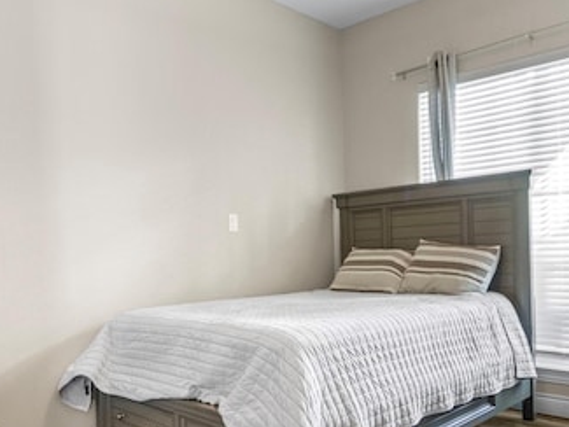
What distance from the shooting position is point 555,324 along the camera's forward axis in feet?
10.2

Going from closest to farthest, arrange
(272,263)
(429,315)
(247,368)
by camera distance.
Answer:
(247,368)
(429,315)
(272,263)

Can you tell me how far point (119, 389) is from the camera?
7.94ft

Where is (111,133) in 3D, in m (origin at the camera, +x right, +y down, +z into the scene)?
(-0.91, -0.41, 2.98)

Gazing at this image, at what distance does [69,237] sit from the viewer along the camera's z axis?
9.14 ft

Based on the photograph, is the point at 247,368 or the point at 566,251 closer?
the point at 247,368

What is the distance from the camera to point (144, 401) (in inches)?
91.6

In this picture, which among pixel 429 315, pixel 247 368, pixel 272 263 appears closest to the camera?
pixel 247 368

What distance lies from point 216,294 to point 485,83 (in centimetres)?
221

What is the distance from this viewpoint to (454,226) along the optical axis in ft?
10.9

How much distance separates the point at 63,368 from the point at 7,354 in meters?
0.27

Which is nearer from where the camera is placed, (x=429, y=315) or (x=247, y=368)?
(x=247, y=368)

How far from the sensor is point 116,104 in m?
3.02

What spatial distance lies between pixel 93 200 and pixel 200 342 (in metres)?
1.14

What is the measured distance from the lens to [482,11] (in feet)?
11.5

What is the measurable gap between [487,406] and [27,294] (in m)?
2.34

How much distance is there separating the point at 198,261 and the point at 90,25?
1.39 meters

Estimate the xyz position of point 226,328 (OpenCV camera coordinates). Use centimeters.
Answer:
(-22, 45, 208)

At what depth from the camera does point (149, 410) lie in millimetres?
2348

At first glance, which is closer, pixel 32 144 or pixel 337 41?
pixel 32 144

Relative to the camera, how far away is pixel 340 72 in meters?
4.39

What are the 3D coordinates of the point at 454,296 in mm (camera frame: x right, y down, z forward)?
(929, 456, 2840)

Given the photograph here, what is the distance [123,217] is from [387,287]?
5.12ft
